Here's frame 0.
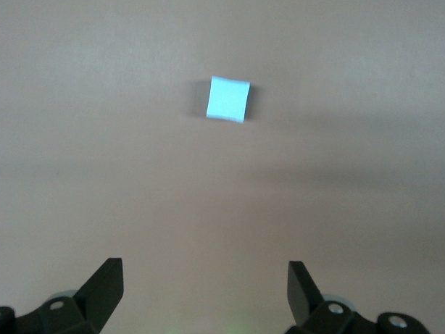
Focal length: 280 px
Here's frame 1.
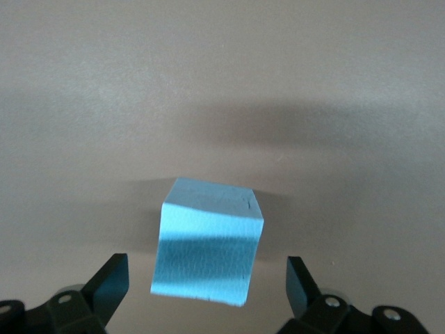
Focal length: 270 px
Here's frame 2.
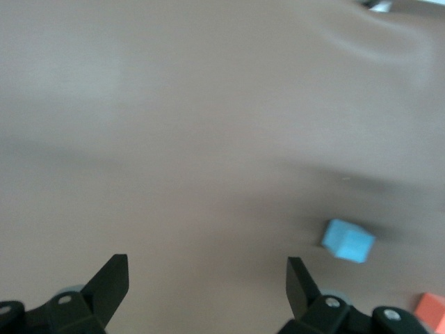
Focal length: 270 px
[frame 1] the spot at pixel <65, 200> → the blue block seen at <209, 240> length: 129 millimetres
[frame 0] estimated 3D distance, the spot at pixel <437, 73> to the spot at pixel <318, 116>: 206 millimetres
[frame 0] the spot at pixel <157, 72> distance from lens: 483 millimetres
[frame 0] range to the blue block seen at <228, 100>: 437 millimetres
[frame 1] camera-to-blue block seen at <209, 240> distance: 148 millimetres
